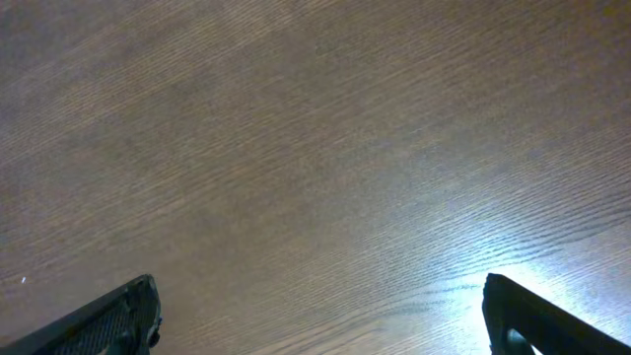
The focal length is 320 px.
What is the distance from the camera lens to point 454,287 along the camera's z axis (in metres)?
0.28

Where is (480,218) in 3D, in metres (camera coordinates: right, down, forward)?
(0.145, 0.036, 0.275)

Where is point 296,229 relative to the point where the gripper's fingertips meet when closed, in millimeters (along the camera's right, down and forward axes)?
(-14, 11, 183)

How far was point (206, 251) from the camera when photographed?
0.28 m

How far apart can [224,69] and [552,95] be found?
0.907 ft

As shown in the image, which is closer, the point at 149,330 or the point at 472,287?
the point at 149,330

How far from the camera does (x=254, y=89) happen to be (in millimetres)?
269

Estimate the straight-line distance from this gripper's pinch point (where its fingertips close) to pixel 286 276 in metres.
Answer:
0.20

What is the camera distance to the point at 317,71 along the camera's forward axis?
10.51 inches

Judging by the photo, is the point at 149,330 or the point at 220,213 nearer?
the point at 149,330

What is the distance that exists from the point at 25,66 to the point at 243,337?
0.987 feet

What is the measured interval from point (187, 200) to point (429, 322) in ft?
0.78

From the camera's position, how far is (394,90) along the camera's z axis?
0.27m

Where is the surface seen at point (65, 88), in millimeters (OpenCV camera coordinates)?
(-212, -75, 271)

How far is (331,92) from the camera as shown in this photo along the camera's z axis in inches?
10.56

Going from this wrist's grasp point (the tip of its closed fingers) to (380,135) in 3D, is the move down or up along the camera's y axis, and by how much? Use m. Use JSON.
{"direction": "up", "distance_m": 0.069}

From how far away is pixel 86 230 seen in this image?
0.921 feet

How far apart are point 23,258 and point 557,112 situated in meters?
0.48

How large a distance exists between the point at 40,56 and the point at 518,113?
407 mm

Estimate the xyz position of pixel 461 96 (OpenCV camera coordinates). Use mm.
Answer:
(125, -67, 267)

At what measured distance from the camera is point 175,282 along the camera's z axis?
11.14 inches

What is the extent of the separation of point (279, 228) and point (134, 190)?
130 millimetres

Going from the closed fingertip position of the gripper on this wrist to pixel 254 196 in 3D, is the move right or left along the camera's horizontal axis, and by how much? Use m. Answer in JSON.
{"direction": "left", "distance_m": 0.049}

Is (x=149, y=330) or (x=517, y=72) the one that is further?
(x=517, y=72)

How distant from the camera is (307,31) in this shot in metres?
0.27
